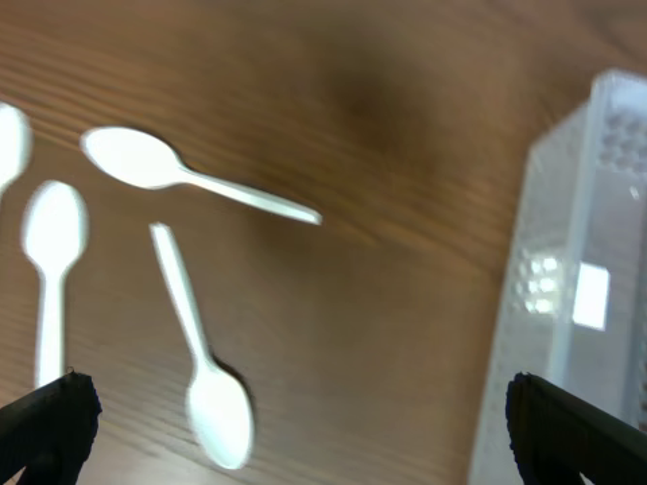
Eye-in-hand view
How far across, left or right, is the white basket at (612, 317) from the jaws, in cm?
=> That's 23.8 centimeters to the right.
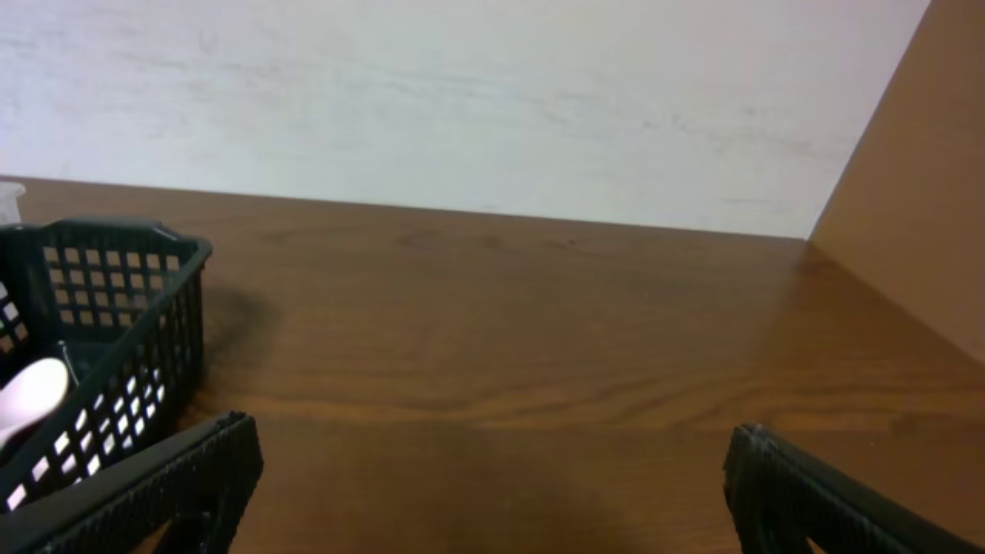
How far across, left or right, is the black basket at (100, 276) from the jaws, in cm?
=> That's 27.2 centimeters to the left.
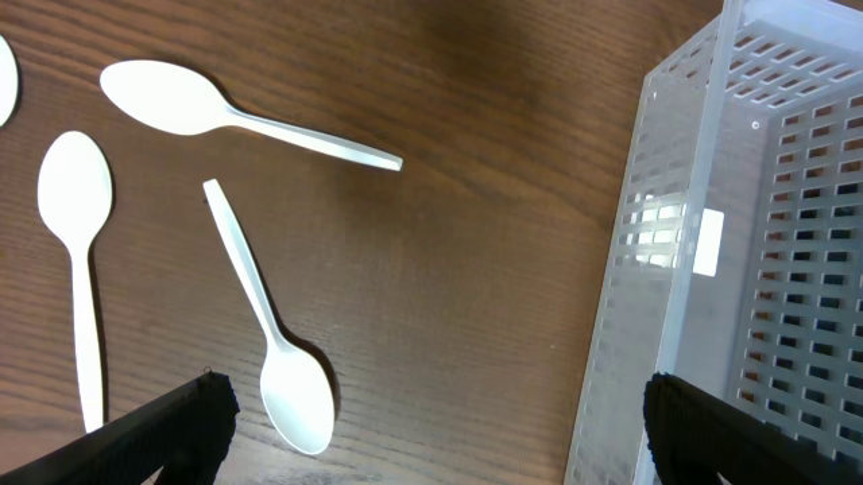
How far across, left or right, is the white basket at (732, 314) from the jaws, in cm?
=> That's 20.9 centimeters to the right.
